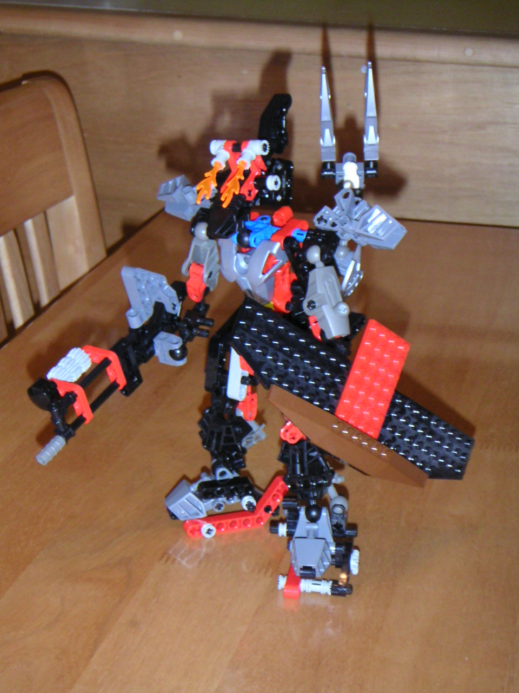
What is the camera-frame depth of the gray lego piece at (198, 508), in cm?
90.0
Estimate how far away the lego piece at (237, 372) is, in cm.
86.5
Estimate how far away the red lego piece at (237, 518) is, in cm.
89.6
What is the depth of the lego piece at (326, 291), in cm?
83.5
